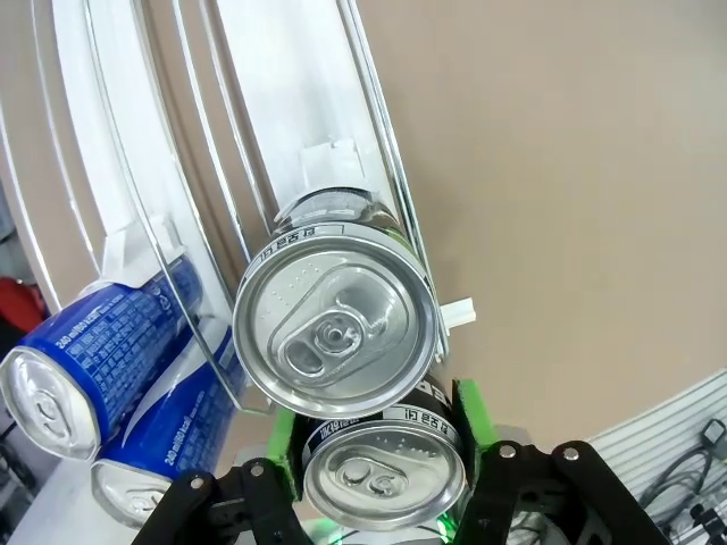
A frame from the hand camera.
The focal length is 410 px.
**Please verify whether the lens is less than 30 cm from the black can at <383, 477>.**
yes

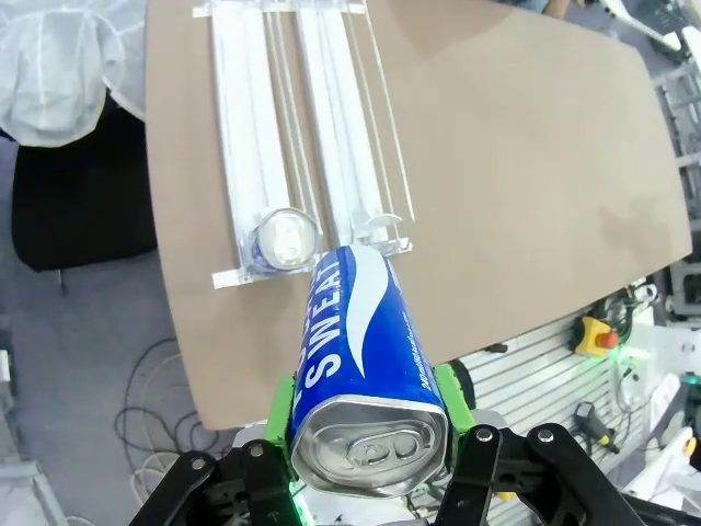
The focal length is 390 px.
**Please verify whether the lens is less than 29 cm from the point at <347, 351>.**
yes

